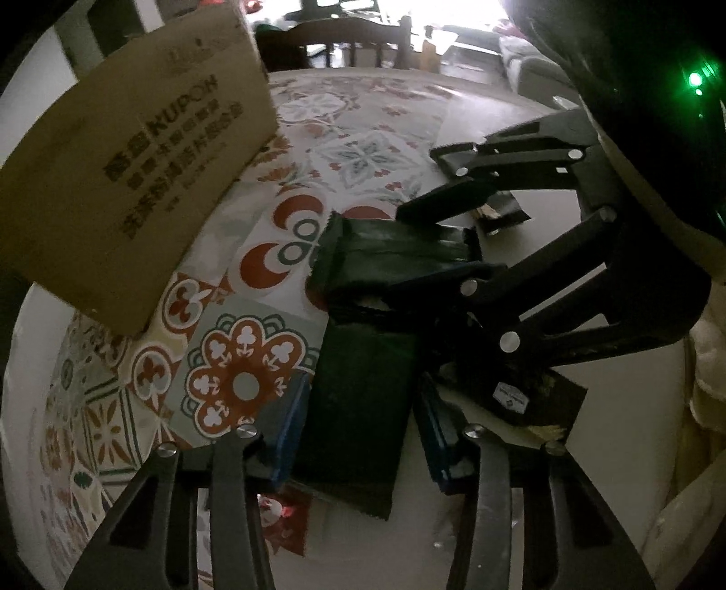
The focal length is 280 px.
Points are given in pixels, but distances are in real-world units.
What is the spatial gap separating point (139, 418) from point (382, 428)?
155 mm

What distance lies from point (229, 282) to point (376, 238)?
0.09 metres

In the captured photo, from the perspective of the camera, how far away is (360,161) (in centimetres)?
19.4

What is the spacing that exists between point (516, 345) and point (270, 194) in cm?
18.7

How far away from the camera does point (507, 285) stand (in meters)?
0.08

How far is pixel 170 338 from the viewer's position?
5.82 inches

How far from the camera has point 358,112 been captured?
231 mm

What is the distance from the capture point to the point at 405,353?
11.7 centimetres

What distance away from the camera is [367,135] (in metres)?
0.21

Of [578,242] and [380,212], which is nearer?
[578,242]

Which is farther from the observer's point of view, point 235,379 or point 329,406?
point 235,379

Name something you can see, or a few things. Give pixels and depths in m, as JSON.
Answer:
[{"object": "dark green packet", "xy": [358, 408], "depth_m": 0.110}, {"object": "patterned table", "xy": [363, 135], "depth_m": 0.210}]

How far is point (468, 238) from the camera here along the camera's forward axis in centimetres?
13.9

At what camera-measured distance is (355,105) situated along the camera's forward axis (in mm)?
239

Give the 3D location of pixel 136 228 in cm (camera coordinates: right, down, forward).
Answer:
(-13.3, -4.8, 12.2)

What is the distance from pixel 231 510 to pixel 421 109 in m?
0.32

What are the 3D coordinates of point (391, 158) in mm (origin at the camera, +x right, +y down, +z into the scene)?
(25, -117, 193)

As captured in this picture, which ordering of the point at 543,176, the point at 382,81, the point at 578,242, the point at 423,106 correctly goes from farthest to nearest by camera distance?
the point at 382,81 → the point at 423,106 → the point at 543,176 → the point at 578,242
